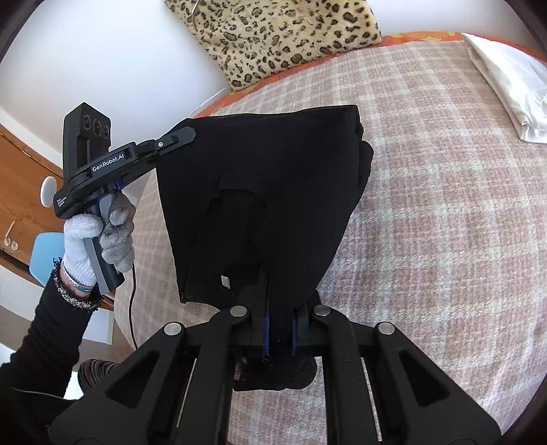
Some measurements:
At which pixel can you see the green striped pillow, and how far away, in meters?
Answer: green striped pillow not found
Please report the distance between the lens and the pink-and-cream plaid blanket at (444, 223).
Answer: 0.125 meters
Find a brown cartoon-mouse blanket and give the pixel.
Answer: brown cartoon-mouse blanket not found
